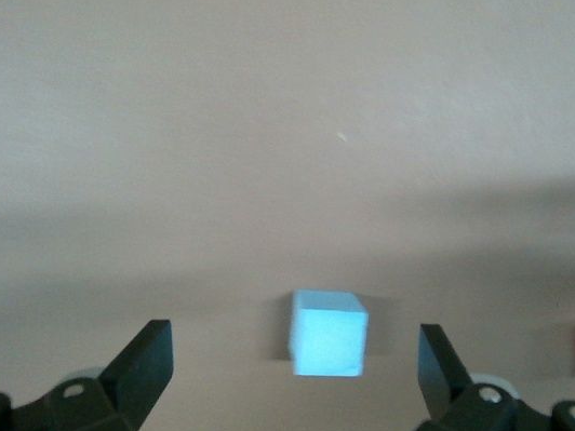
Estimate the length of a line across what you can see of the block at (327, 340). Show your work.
True size ≈ 7.7 cm
Endpoints: (325, 376), (331, 291)
Size in pixels = √((331 − 325)² + (376 − 291)²) = 85 px
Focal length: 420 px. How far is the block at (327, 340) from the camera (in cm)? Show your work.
Distance = focal length × true size / size in pixels = 420 × 7.7 / 85 = 38.0 cm
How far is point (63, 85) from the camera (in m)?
0.374
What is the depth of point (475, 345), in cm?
44.2
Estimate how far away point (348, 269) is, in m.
0.418
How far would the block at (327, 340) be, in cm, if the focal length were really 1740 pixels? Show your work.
Distance = focal length × true size / size in pixels = 1740 × 7.7 / 85 = 157.6 cm
